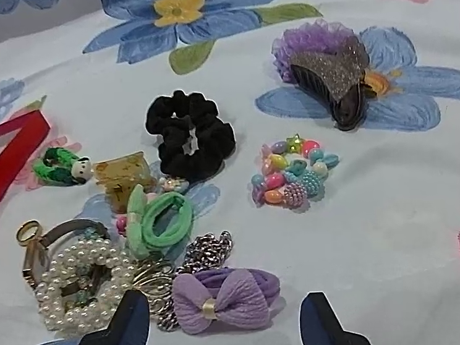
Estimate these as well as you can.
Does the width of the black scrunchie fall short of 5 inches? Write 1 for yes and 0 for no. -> 1
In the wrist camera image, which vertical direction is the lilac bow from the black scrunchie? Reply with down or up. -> Down.
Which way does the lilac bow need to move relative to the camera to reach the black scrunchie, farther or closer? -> Farther.
